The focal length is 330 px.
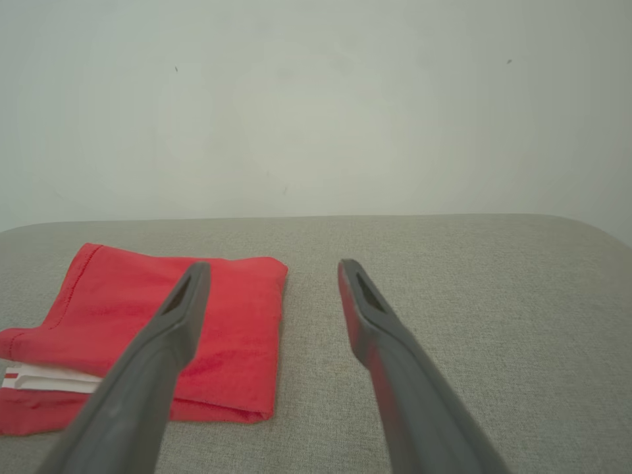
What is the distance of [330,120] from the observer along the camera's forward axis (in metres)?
0.61

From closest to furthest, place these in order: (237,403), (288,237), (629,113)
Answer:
1. (237,403)
2. (288,237)
3. (629,113)

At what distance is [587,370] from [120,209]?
2.781 feet

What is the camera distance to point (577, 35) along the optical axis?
1.698ft

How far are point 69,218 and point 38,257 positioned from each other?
1.367 ft

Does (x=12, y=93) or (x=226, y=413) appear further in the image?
(x=12, y=93)

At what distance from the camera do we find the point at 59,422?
0.20 metres

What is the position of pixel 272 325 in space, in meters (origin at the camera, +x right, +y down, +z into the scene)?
(-0.034, 0.069, 0.246)

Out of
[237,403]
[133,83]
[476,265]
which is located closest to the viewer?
[237,403]

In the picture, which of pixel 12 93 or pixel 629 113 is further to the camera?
pixel 12 93

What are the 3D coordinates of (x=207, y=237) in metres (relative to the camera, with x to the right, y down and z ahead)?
(-0.154, 0.001, 0.448)

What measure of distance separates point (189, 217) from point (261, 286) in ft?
1.69

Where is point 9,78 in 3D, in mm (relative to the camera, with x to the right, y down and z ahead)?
(-669, -352, 652)

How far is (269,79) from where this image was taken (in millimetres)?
594

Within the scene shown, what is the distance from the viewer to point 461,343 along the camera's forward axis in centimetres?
25.3

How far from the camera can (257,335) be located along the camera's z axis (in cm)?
23.4

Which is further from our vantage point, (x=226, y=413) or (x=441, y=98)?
(x=441, y=98)

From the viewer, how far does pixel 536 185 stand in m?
0.60

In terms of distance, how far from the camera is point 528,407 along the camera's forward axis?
0.21 m

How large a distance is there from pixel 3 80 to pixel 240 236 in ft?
2.33

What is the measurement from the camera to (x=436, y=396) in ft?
0.21

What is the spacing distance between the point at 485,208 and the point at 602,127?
206 mm

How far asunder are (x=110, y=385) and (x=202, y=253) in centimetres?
35.1
